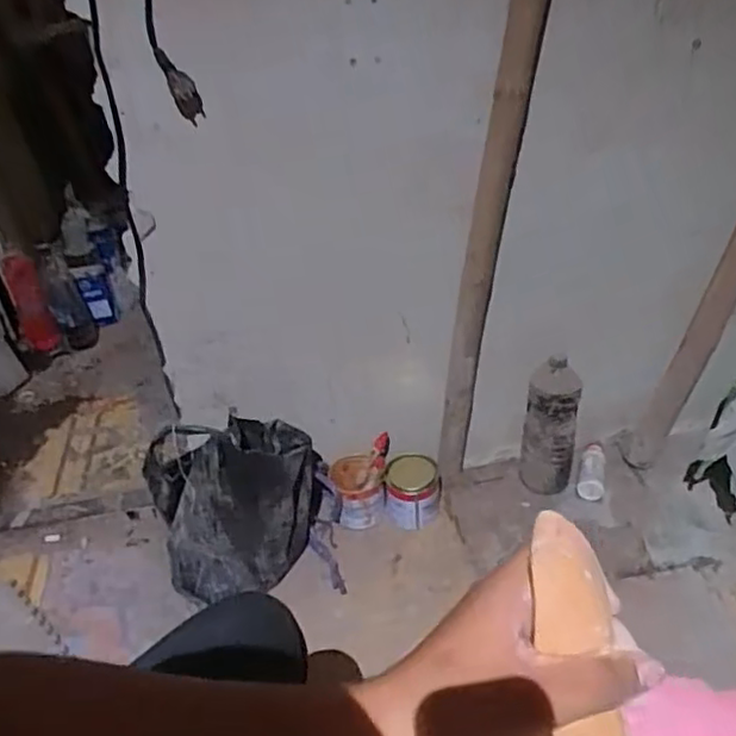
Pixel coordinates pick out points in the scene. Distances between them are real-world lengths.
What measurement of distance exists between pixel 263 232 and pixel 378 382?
37.4 centimetres

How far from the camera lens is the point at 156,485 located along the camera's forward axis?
1163 millimetres

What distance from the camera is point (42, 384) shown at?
6.105ft

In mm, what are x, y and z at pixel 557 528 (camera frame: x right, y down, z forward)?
(86, 73, 324)

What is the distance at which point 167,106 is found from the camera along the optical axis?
1017 mm

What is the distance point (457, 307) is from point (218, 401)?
0.472 meters

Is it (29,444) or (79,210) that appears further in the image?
(79,210)

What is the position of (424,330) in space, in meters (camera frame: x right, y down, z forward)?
(0.102, -0.068, 1.290)

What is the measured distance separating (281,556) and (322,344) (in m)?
0.392

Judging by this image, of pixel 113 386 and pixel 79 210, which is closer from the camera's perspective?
pixel 113 386

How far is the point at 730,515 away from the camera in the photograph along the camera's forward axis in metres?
1.342

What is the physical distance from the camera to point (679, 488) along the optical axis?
140.8 centimetres

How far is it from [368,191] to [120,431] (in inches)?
35.71

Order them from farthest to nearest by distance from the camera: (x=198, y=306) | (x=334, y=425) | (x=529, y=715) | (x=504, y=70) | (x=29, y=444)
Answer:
1. (x=29, y=444)
2. (x=334, y=425)
3. (x=198, y=306)
4. (x=504, y=70)
5. (x=529, y=715)

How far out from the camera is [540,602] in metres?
0.324

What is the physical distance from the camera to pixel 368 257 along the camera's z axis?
3.920ft

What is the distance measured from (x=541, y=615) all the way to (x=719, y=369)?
161.3 cm

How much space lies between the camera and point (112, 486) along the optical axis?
151.3cm

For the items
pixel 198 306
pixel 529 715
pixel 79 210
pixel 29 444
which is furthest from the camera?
pixel 79 210

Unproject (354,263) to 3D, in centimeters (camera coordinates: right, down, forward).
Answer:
(-2.3, -17.5, 120.4)

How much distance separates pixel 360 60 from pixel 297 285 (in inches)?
14.97

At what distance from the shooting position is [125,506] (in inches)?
56.37

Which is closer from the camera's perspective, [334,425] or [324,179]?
[324,179]
